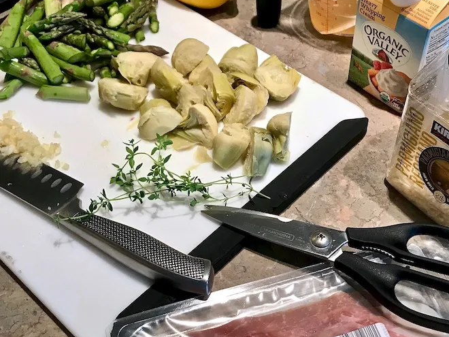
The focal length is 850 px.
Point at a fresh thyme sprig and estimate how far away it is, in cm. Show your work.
Location: (161, 181)
Edges: (71, 218), (264, 196)
Size in the image = √((264 − 71)² + (218 − 196)²) = 194 px
True size ≈ 14.9 cm
Depth = focal length × true size ÷ size in the image = 850 × 14.9 ÷ 194 = 65.3 cm
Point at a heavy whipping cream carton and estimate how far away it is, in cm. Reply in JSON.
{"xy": [405, 21], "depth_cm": 63.2}
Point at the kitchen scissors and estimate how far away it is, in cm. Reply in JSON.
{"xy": [374, 270], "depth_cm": 57.6}
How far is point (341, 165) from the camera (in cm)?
67.9
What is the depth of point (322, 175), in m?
0.672
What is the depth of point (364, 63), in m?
0.700
